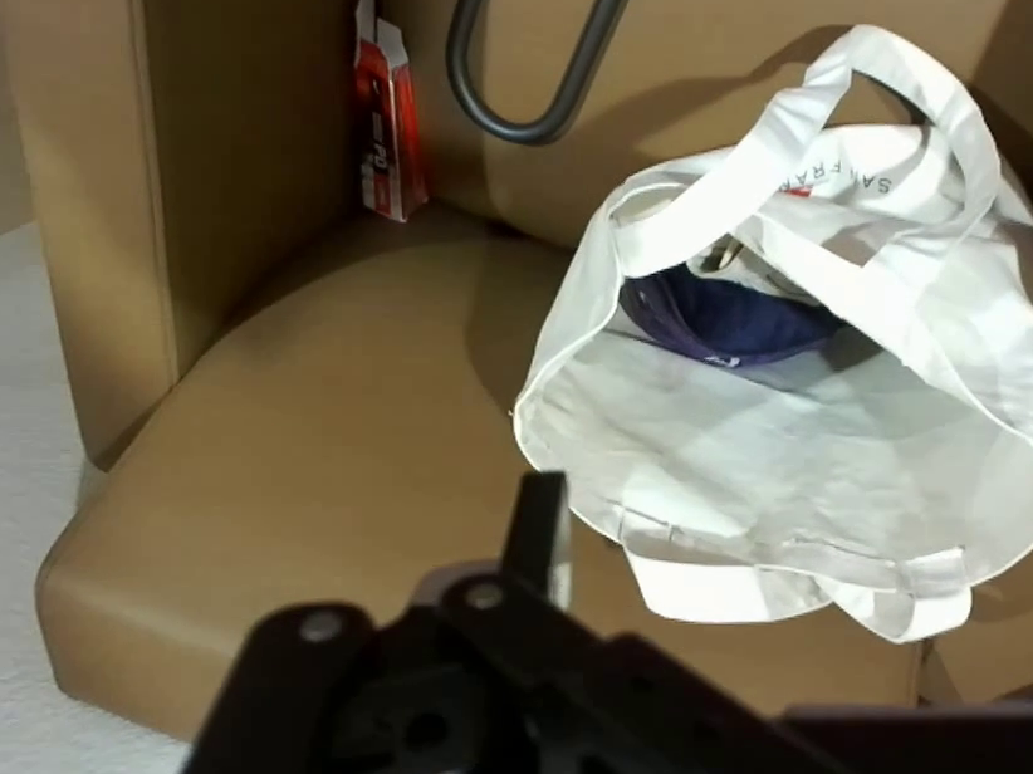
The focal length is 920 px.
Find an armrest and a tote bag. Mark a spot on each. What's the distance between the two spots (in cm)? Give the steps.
Armrest: pixel (176, 62), depth ≈ 55.7 cm
Tote bag: pixel (819, 480), depth ≈ 61.6 cm
Gap in the image plane ≈ 47.5 cm
Depth gap = 61.6 - 55.7 = 5.9 cm
Total distance = sqrt(gap in the image plane^2 + depth gap^2) = sqrt(47.5^2 + 5.9^2) = 47.9 cm
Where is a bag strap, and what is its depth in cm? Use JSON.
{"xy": [719, 200], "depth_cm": 44.8}
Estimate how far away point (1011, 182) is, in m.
0.66
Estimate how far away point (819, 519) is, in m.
0.58
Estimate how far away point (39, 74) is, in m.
0.56
